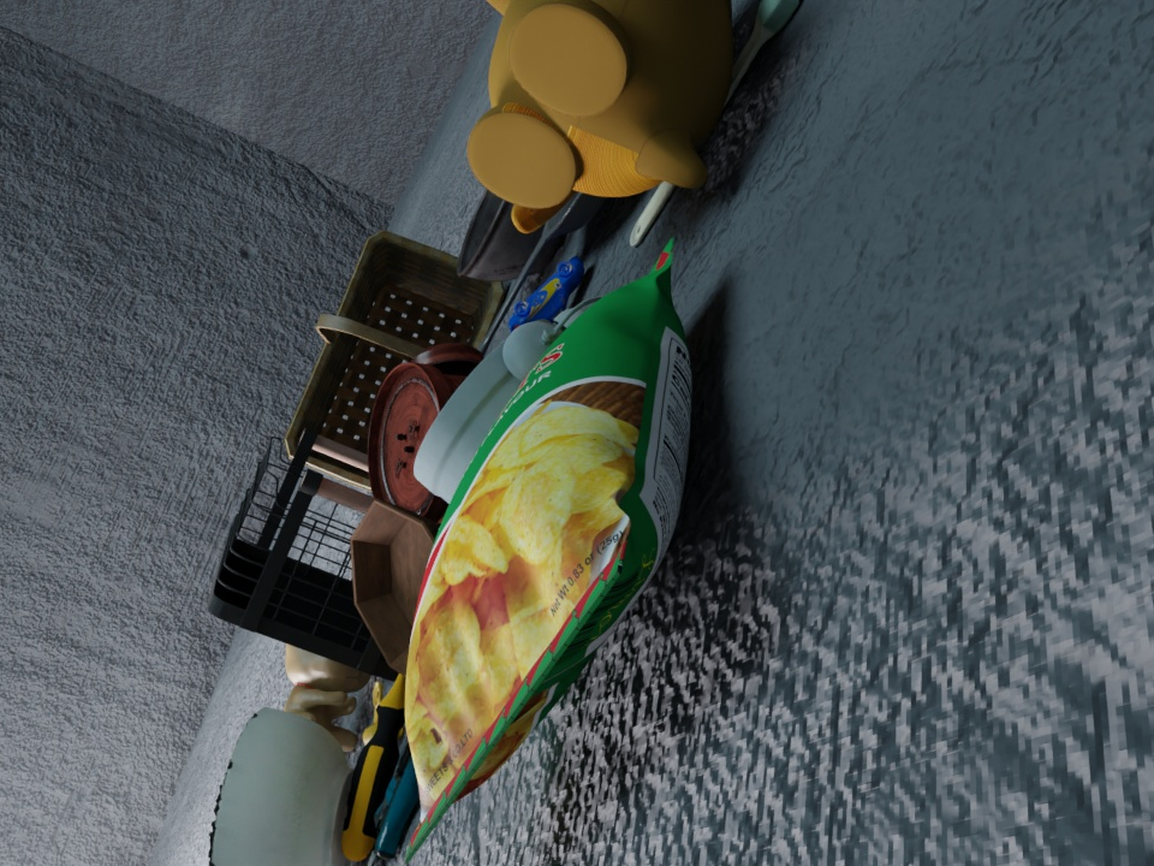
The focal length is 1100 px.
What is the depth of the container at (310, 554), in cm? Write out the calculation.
Endpoints: (311, 428), (311, 653)
True size ≈ 18.9 cm
Size in the image = 653 - 428 = 225 px
Distance from the camera = focal length * true size / size in the image = 1100 * 18.9 / 225 = 92.4 cm
